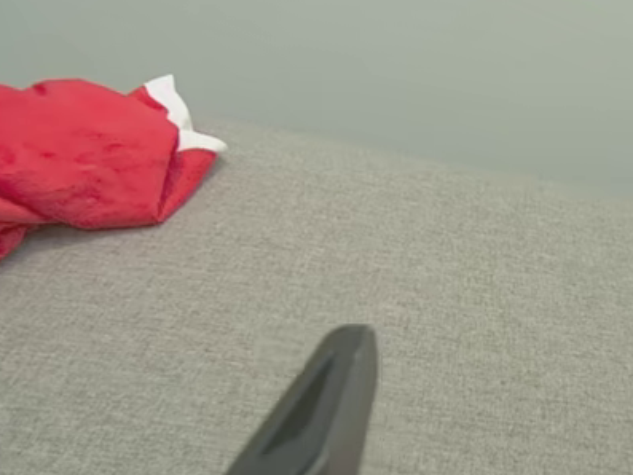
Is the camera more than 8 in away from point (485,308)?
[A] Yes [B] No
[A]
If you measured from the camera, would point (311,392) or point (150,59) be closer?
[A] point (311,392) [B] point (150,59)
[A]
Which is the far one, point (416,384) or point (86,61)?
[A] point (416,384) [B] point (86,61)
[B]
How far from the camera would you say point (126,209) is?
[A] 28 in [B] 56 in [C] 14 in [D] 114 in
[C]
